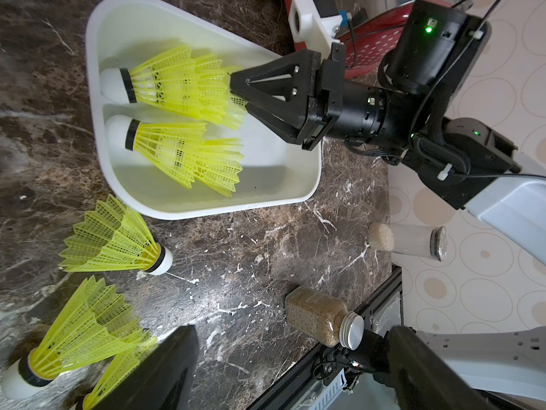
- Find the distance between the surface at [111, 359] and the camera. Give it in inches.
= 9.0
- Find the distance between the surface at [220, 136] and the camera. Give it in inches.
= 11.5
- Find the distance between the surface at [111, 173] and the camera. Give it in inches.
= 6.7
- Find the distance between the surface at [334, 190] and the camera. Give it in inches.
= 18.0
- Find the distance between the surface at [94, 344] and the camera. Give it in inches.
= 7.0
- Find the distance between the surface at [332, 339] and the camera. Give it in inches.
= 12.1
